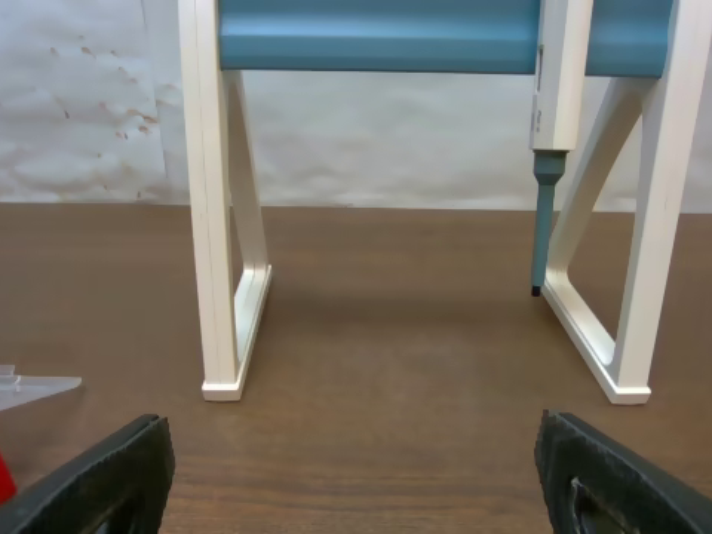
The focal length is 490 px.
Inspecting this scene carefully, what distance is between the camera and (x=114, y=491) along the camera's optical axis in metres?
0.074

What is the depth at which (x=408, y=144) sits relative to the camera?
0.600m

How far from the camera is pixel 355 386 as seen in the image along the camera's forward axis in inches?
14.01

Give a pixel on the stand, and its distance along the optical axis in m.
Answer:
(374, 39), 0.281 m

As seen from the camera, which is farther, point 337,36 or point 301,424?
point 301,424

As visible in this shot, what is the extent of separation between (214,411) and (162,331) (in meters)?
0.109

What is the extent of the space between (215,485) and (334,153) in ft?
1.387

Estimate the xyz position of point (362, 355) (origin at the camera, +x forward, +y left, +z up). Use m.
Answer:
(0.385, -0.005, -0.070)

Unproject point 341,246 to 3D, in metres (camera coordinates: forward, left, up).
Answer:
(0.539, 0.015, 0.022)

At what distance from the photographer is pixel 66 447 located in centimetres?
30.5

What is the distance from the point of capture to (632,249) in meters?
0.309

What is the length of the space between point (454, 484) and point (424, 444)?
3.2 centimetres

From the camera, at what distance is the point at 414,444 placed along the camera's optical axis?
0.312 metres

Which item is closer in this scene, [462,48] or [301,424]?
[462,48]

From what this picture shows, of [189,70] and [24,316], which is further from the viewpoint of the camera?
[24,316]

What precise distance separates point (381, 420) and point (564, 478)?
0.250 m

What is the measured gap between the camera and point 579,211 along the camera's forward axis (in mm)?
404

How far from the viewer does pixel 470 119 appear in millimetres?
586
